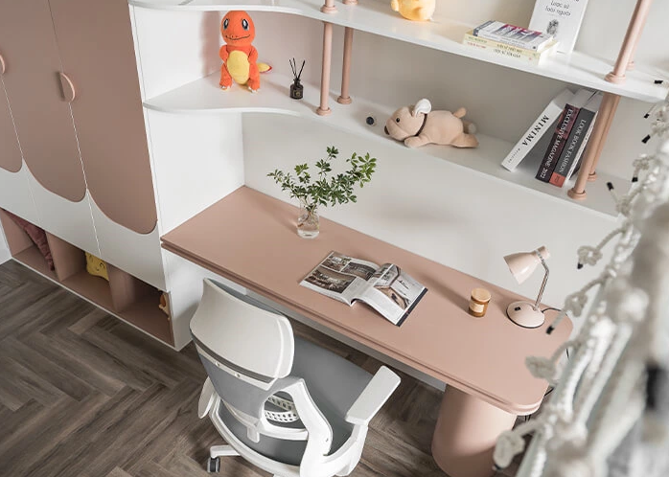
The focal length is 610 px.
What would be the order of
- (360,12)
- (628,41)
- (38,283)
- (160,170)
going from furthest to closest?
(38,283), (160,170), (360,12), (628,41)

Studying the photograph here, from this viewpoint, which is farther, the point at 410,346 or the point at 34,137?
the point at 34,137

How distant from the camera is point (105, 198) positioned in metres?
2.62

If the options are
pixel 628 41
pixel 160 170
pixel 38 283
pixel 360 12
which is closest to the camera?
pixel 628 41

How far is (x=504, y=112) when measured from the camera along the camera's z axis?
202cm

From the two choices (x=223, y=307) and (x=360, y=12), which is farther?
(x=360, y=12)

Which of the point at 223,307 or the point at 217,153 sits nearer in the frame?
the point at 223,307

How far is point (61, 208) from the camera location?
2.84 meters

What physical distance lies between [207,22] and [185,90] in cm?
28

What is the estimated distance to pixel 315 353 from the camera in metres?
2.24

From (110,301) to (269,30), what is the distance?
158 centimetres

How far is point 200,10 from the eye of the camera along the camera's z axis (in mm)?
2007

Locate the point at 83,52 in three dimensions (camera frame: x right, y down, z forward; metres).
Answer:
(-0.92, -0.69, 2.25)

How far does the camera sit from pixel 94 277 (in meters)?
3.21

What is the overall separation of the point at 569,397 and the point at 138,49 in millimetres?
1988

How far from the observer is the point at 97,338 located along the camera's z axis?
2.90m

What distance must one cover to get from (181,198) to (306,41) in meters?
0.82

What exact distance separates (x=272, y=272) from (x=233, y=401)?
615mm

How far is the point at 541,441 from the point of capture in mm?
539

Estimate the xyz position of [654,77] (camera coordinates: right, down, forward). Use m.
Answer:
(0.88, -0.44, 1.69)

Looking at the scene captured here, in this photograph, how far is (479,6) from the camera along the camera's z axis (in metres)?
1.91

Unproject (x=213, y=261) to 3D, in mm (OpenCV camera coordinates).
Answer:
(-472, 92, 2368)

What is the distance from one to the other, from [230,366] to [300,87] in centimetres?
110
